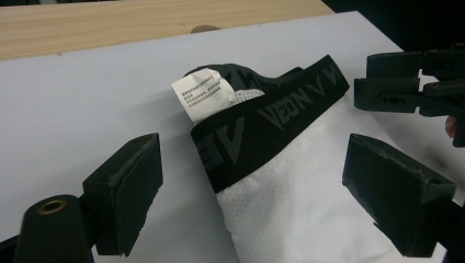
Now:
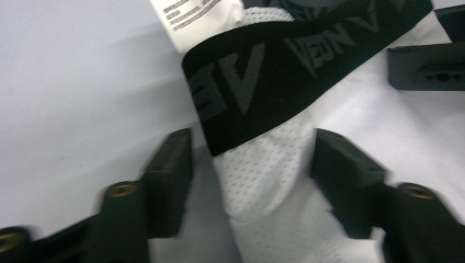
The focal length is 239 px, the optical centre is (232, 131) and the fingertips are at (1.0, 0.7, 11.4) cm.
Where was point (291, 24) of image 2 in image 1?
[262, 98]
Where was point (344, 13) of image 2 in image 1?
[301, 82]
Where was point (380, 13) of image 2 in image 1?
[323, 84]
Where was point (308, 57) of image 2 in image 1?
[277, 117]
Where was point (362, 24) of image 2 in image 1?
[314, 90]
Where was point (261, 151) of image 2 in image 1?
[248, 186]
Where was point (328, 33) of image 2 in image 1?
[293, 94]
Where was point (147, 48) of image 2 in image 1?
[159, 110]
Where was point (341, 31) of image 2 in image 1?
[302, 92]
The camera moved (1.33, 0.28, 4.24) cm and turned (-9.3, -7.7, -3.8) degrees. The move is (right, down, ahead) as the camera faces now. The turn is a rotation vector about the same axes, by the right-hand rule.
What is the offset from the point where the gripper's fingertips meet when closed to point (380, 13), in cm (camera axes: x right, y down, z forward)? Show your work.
Match in image 1: (323, 84)
Lens distortion: small
Without the rotation = (323, 84) rotated by (9.3, 7.7, 3.8) degrees = (372, 45)
Disparity in y = 45 - 13 = 32 px
Pixels from centre = 45 - 131 = -86 px
Depth = (focal length * move down - pixels from centre * move ahead) / disparity = (239 * 0.28 - (-86) * 4.24) / 32 = (66.92 - (-364.64)) / 32 = 431.56 / 32 = 13.5 cm
Right of the camera = (x - centre x) * depth / focal length = (380 - 232) * 13.5 / 239 = 8.4 cm
Down from the camera = (y - centre y) * depth / focal length = (13 - 131) * 13.5 / 239 = -6.7 cm
From the fingertips = (right, down, depth) - fingertips = (8.4, -6.7, 13.5) - (1.0, 0.7, 11.4) = (7.4, -7.4, 2.1) cm
Is that point where the fingertips would close? no
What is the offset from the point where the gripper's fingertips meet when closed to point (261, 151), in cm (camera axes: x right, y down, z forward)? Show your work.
Match in image 1: (248, 186)
Lens distortion: small
Without the rotation = (248, 186) rotated by (9.3, 7.7, 3.8) degrees = (278, 149)
Disparity in x = 278 - 261 = 17 px
Pixels from centre = 278 - 232 = 46 px
Depth = (focal length * move right - pixels from centre * move ahead) / disparity = (239 * 1.33 - 46 * 4.24) / 17 = (317.87 - 195.04) / 17 = 122.83 / 17 = 7.2 cm
Right of the camera = (x - centre x) * depth / focal length = (261 - 232) * 7.2 / 239 = 0.9 cm
Down from the camera = (y - centre y) * depth / focal length = (151 - 131) * 7.2 / 239 = 0.6 cm
From the fingertips = (right, down, depth) - fingertips = (0.9, 0.6, 7.2) - (1.0, 0.7, 11.4) = (-0.1, -0.1, -4.2) cm
Is that point where the fingertips would close? maybe
